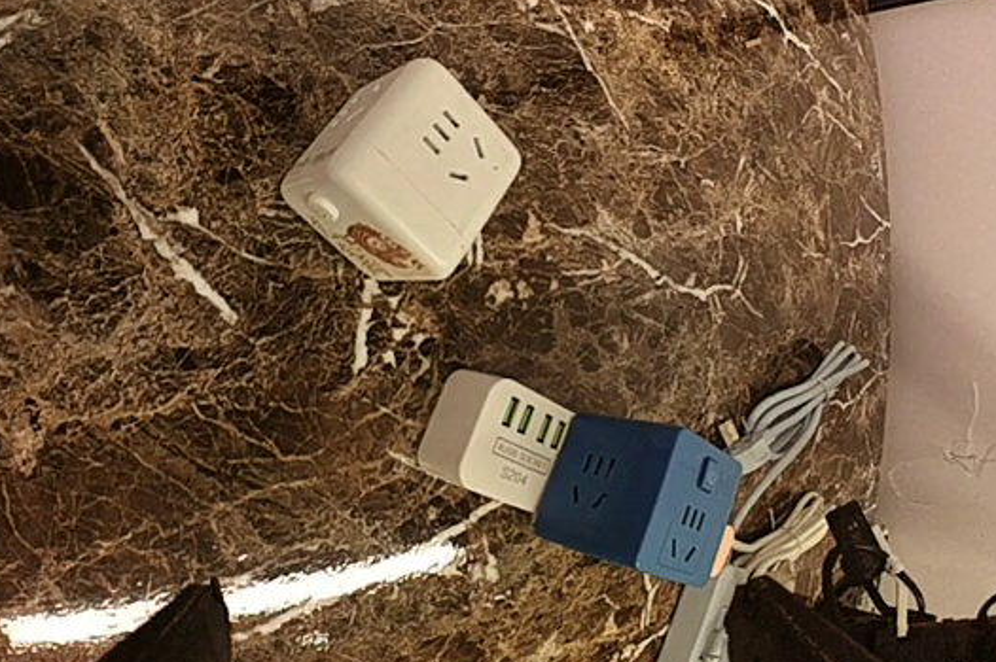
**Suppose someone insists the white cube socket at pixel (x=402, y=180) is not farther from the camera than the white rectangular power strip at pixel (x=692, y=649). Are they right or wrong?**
right

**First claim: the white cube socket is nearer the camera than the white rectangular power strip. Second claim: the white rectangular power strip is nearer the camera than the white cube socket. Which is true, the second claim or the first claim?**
the first claim

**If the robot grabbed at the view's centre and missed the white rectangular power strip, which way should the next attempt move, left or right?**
right

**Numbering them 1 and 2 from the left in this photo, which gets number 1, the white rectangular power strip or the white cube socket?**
the white cube socket

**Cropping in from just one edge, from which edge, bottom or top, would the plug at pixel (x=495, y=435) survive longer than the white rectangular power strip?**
bottom

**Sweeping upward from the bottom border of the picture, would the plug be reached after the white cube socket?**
no

